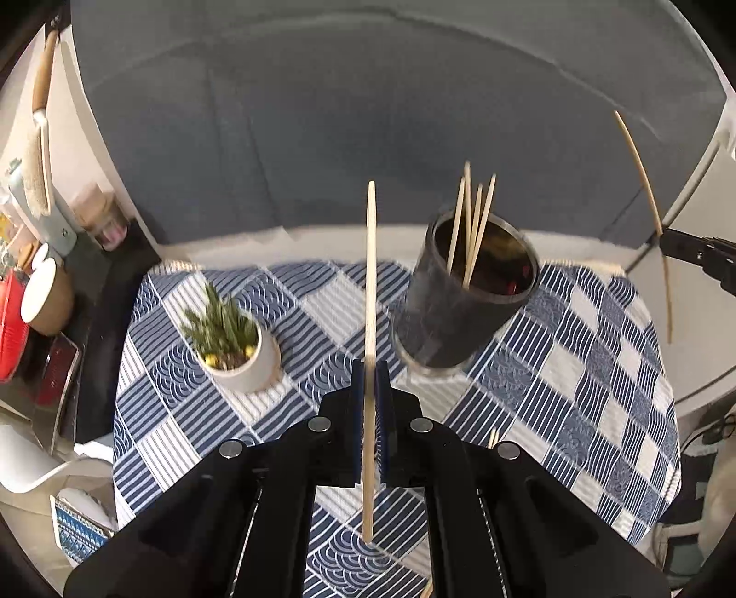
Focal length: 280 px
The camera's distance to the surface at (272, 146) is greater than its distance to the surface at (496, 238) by 4 centimeters.
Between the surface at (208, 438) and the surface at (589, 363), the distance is 54 centimeters.
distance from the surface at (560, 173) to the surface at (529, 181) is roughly 6 centimeters
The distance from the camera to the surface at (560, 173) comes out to 34 centimeters.
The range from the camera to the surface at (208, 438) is 25 centimeters.
